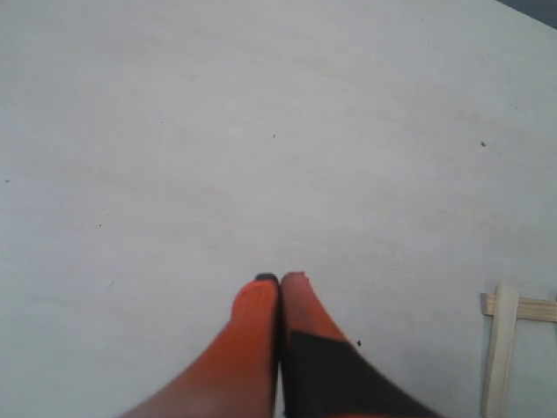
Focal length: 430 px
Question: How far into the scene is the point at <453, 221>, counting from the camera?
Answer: The camera is 40.1 cm from the point at <453, 221>.

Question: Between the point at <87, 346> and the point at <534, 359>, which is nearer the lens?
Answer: Closer: the point at <87, 346>

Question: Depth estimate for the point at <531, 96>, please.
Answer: The depth is 47.8 cm.

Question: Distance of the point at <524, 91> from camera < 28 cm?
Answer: Nope.

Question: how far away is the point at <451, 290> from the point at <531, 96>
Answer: About 25.2 cm.

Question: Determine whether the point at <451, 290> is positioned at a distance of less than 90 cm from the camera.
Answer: Yep.

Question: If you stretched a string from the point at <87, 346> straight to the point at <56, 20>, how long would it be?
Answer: Roughly 23.6 cm in a straight line.

